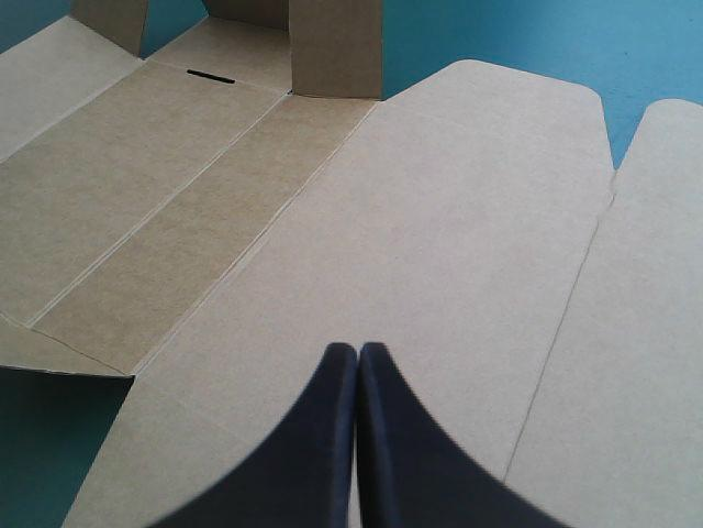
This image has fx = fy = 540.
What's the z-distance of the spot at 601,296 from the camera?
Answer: 30.6 centimetres
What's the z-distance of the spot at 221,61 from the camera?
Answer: 53.7 centimetres
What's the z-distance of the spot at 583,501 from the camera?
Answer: 23.5 centimetres
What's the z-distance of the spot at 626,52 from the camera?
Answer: 47.9 centimetres
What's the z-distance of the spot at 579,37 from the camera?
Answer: 50.3 centimetres
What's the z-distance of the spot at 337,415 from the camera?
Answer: 8.8 centimetres
